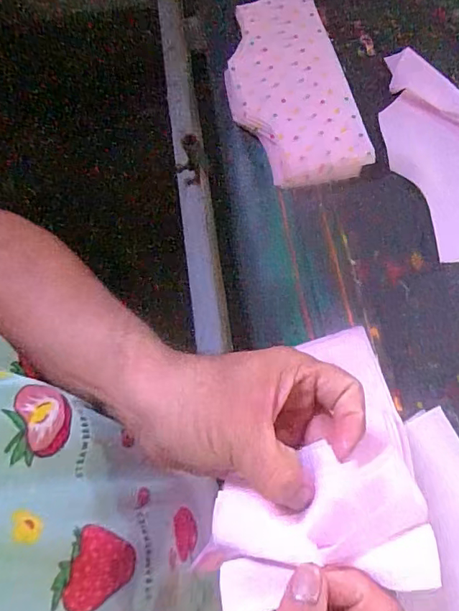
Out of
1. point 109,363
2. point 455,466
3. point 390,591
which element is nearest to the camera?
point 390,591

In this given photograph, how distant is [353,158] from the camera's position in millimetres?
513

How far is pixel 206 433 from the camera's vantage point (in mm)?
278

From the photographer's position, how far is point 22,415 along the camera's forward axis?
296 millimetres

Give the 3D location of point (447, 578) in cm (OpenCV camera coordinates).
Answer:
(19.9, 23.3, 44.8)

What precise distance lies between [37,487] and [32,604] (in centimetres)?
4.9

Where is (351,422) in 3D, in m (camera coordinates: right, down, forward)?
(0.075, 0.065, 0.289)

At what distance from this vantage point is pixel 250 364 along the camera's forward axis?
0.991 ft

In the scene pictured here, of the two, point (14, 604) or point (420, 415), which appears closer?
point (14, 604)

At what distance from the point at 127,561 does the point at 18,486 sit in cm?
8.3

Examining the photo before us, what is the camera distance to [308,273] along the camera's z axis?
0.537 meters

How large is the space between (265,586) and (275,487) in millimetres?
58

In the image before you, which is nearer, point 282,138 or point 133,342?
point 133,342

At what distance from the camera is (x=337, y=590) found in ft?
0.868

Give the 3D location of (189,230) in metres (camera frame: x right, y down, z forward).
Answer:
(-0.048, -0.104, 0.604)

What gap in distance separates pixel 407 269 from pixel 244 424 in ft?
1.050

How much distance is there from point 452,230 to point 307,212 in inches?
6.81

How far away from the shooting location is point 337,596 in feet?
0.870

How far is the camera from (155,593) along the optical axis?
33.8 centimetres

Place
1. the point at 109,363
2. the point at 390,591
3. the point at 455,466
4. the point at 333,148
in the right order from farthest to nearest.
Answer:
the point at 333,148 → the point at 455,466 → the point at 109,363 → the point at 390,591

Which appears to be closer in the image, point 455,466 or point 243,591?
point 243,591

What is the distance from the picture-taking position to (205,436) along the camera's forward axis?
278 millimetres

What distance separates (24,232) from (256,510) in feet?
0.880
